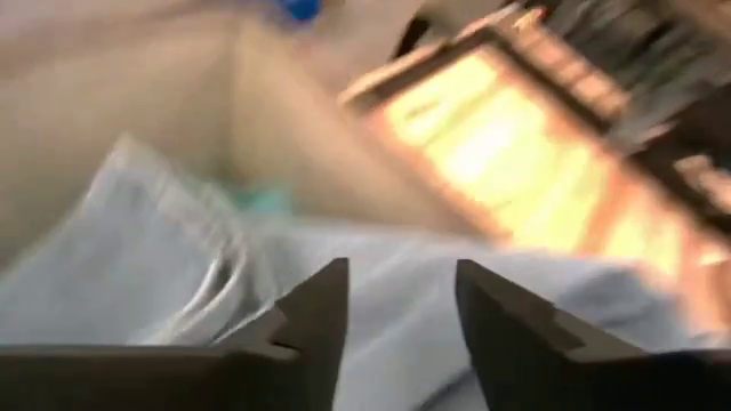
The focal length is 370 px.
> Judging from the image, how far is the spot at (463, 178) from the spot at (412, 300) (centimetres)?
~33.9 cm
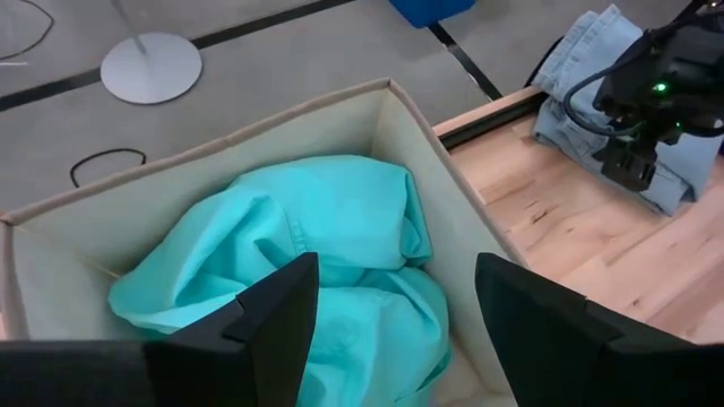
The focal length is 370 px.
> Judging from the image, how far is the spot at (317, 341) from the spot at (347, 361) (centimetres)?
~2.9 cm
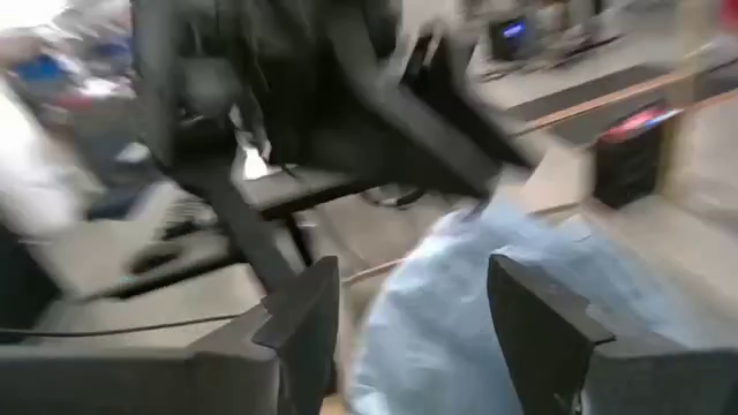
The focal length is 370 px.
> Judging from the image, how far is the spot at (83, 317) from the spot at (368, 120) (centimetres)?
~245.2 cm
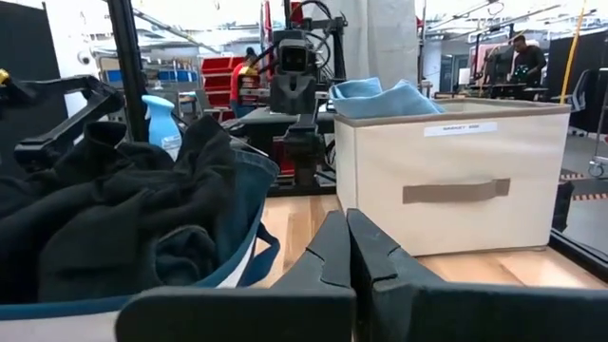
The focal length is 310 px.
> Judging from the image, how far is the spot at (193, 171) from the spot at (247, 218) (centimetres)?
~6.4 cm
